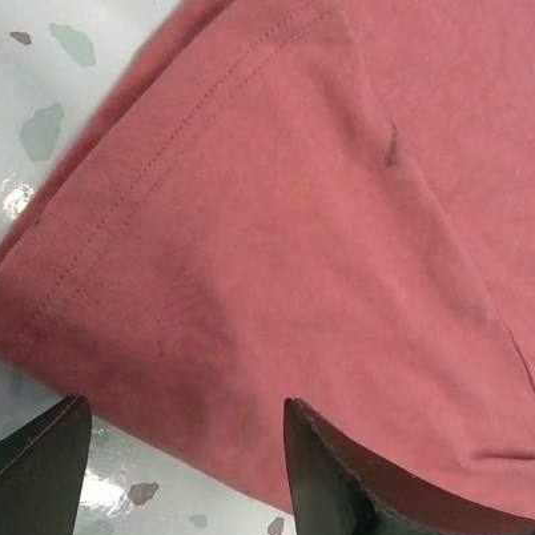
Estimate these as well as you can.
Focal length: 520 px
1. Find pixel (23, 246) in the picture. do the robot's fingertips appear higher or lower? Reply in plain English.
In the picture, the robot's fingertips appear lower than pixel (23, 246).
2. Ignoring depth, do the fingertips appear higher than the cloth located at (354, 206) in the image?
No.
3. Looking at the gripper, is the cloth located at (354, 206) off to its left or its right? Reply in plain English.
Confirmed: right.
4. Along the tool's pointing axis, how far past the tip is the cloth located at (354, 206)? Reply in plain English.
86 mm more.
